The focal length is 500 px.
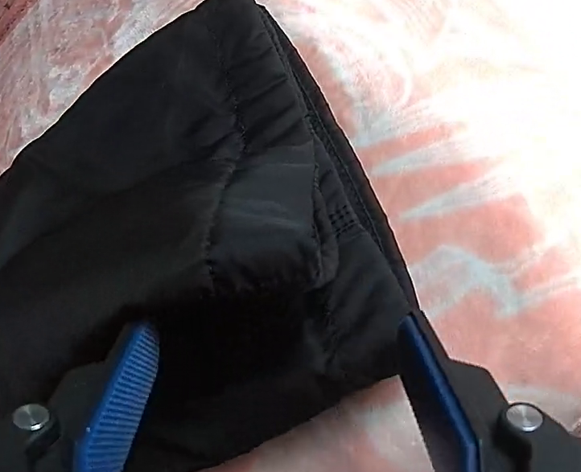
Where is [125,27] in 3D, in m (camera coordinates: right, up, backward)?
(-0.114, 0.142, -0.306)

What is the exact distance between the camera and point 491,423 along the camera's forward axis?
0.078 m

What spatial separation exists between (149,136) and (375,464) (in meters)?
0.163

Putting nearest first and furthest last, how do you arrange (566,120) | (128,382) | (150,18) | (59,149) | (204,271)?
1. (128,382)
2. (204,271)
3. (566,120)
4. (59,149)
5. (150,18)

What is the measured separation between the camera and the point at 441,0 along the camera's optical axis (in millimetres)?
199

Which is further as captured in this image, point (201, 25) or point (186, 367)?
point (201, 25)

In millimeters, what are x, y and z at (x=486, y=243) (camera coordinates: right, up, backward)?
(66, -3, -158)

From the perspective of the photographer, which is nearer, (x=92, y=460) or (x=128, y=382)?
(x=92, y=460)

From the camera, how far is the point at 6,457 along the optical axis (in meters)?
0.064

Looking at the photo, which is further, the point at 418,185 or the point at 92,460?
the point at 418,185

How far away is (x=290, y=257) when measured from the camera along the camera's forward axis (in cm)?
13.5

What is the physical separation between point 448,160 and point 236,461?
136mm

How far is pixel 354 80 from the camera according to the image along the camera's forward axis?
0.204m

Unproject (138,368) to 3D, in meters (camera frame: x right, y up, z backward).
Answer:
(-0.034, -0.031, -0.107)

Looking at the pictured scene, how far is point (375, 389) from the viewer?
0.158 m

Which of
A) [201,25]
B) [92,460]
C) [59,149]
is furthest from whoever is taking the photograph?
[59,149]

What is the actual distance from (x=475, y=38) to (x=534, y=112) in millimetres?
44

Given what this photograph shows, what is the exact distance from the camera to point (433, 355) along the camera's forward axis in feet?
0.323

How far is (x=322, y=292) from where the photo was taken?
150mm

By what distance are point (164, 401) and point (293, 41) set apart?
0.172 m

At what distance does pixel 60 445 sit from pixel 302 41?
0.206m

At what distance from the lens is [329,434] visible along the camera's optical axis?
0.161 meters

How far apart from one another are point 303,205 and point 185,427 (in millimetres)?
87
